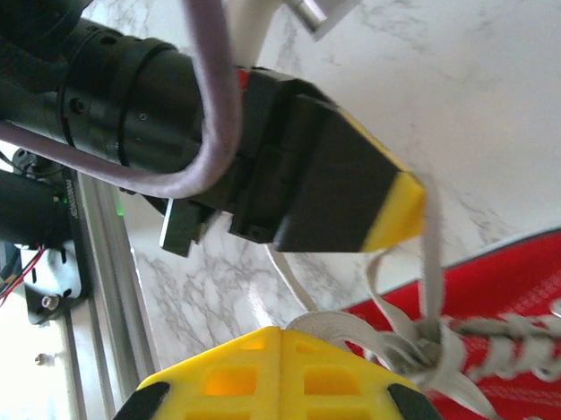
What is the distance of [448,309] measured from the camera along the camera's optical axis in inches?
6.51

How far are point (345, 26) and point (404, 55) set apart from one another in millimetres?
54

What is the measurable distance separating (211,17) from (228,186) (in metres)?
0.058

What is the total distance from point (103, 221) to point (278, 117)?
0.827 feet

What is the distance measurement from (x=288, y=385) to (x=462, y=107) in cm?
21.1

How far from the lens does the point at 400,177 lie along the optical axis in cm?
12.8

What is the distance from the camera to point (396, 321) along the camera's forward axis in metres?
0.143

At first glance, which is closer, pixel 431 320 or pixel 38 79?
pixel 38 79

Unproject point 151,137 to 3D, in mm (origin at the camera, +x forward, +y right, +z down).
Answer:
(127, -47, -26)

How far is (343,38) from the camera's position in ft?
0.862

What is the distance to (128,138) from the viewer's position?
12.8 cm

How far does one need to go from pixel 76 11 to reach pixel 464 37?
0.222 metres

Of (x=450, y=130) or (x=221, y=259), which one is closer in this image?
(x=450, y=130)

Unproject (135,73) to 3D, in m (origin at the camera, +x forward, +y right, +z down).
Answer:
(0.123, -0.051, -0.048)

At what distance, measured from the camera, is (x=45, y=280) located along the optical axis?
31.8 cm

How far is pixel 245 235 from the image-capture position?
0.485 feet

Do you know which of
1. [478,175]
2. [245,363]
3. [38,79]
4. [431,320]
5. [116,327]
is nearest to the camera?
[245,363]

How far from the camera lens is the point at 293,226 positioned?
0.453 feet

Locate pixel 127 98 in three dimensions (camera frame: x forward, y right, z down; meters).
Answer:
(0.123, -0.054, -0.039)

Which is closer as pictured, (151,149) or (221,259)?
(151,149)

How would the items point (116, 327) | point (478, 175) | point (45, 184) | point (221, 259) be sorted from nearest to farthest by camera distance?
point (478, 175), point (221, 259), point (116, 327), point (45, 184)

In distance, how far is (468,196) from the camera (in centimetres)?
20.3
